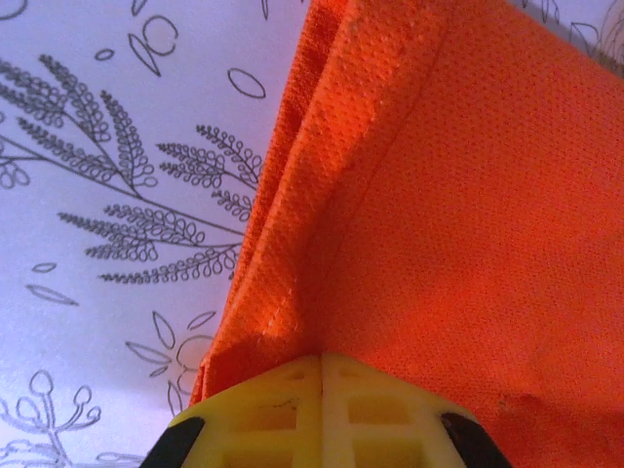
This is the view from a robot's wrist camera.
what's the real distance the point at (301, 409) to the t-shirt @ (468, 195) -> 61 millimeters
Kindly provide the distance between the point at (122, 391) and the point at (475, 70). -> 106 millimeters
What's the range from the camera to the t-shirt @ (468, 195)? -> 91 millimeters
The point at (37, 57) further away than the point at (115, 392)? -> no
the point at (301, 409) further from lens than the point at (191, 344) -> no
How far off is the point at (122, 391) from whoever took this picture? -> 87 millimeters
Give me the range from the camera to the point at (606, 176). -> 98 millimeters
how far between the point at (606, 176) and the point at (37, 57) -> 128 millimeters
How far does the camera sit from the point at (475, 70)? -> 80 millimeters
